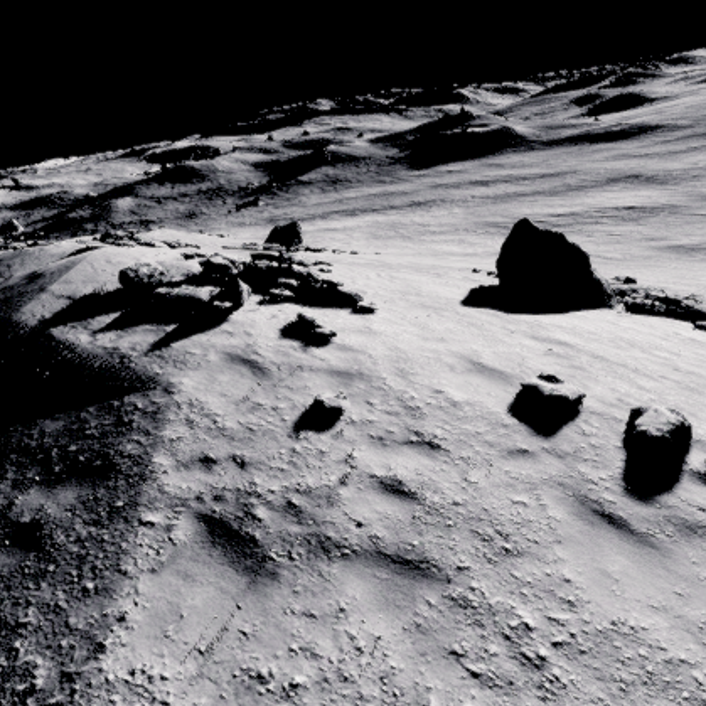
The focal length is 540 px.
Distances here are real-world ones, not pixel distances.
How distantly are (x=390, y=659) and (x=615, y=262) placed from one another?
35.4m

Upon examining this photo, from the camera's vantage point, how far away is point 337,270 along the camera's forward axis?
18284 millimetres

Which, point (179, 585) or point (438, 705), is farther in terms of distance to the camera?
point (179, 585)

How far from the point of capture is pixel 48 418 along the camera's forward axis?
826cm

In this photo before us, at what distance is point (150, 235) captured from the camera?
46.7 meters

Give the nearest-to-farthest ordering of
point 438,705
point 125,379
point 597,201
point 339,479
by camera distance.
point 438,705, point 339,479, point 125,379, point 597,201

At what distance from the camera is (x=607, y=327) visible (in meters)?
13.3

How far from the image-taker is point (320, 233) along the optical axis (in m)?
60.4

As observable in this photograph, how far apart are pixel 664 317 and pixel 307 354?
1214 cm

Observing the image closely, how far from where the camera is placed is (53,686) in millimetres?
4291

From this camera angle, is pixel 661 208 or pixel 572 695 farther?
pixel 661 208

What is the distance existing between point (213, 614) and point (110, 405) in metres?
4.45

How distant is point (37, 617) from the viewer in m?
4.93

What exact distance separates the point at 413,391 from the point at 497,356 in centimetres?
257

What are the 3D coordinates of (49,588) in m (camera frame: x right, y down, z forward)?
(-2.92, 2.27, 5.21)

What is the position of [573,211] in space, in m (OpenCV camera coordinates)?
(23.34, -14.97, 56.92)

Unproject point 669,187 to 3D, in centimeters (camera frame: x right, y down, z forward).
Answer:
(3706, -1932, 6290)

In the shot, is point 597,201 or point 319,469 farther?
point 597,201

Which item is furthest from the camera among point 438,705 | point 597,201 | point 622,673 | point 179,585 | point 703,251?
point 597,201

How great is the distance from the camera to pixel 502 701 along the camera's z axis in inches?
167

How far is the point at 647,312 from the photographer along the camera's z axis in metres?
16.5

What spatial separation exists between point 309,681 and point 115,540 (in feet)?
8.45

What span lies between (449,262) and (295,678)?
95.6ft
